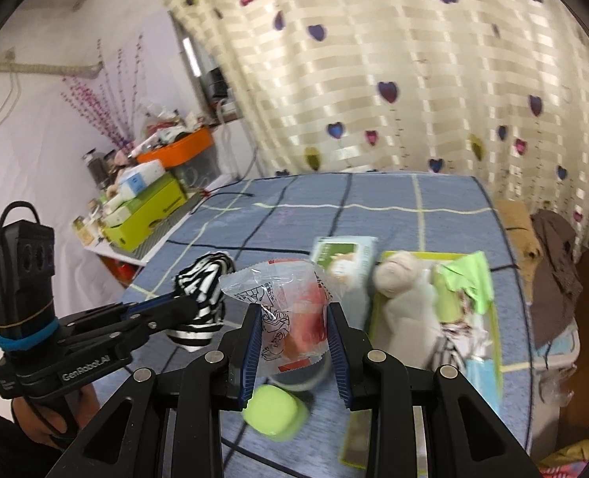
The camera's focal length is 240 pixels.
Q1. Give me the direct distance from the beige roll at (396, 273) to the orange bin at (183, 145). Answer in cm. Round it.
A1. It's about 74cm.

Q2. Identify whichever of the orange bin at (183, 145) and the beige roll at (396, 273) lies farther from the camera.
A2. I'd go with the orange bin.

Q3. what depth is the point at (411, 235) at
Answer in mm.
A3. 388mm, roughly.

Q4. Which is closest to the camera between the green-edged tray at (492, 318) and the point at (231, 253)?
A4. The green-edged tray at (492, 318) sits closer.

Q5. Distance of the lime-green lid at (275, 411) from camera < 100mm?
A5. No.

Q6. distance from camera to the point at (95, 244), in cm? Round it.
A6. Depth: 83cm.

